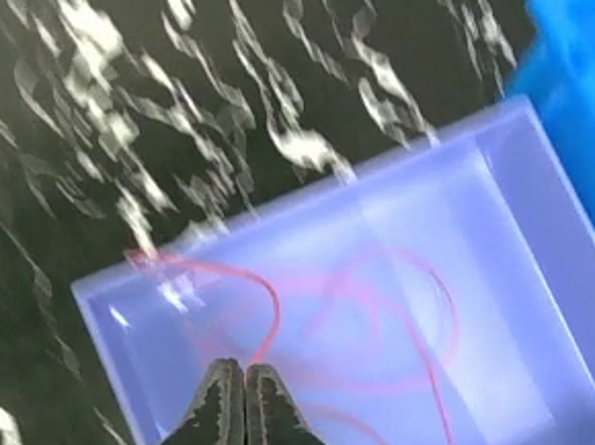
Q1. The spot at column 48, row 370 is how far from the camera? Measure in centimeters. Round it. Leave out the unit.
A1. 41

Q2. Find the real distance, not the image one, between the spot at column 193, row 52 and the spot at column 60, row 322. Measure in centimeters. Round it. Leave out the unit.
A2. 17

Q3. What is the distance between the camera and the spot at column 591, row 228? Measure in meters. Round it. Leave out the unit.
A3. 0.37

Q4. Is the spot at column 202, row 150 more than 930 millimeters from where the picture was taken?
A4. No.

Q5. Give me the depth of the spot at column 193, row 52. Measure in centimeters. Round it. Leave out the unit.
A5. 46

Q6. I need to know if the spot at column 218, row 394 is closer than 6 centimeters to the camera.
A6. No.

